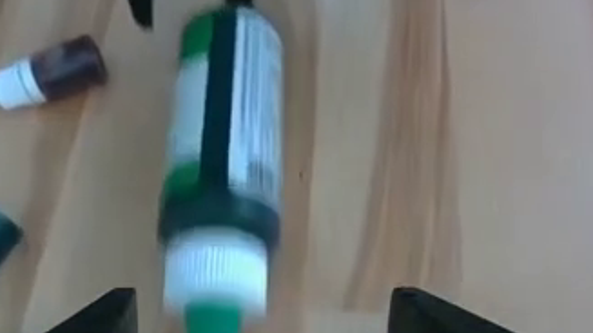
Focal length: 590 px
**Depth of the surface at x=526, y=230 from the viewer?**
17.5cm

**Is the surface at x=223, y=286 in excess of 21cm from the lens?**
no

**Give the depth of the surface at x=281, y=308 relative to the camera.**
16.7cm

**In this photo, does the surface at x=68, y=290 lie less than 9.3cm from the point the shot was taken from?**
no

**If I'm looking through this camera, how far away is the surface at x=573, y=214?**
17.6cm

